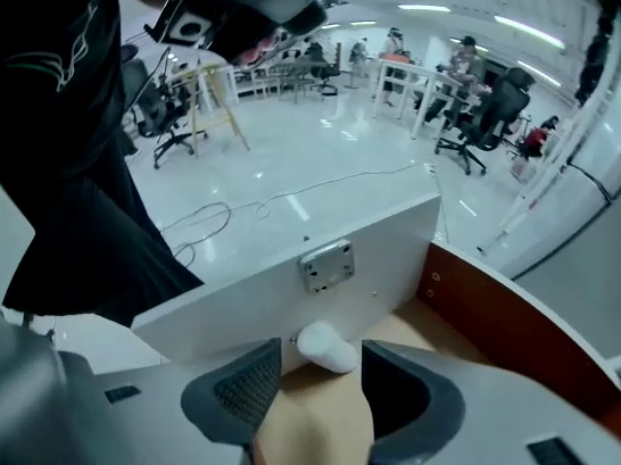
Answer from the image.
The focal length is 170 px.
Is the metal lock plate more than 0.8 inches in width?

Yes

